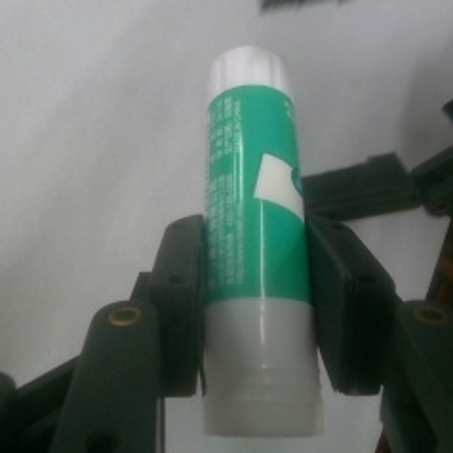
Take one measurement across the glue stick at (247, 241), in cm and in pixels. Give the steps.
Real span ≈ 2.0 cm
Endpoints: (208, 241), (305, 241)
Span in pixels = 305 - 208 = 97 px
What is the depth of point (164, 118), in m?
0.198
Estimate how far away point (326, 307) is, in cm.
7.4
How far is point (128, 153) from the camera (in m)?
0.186
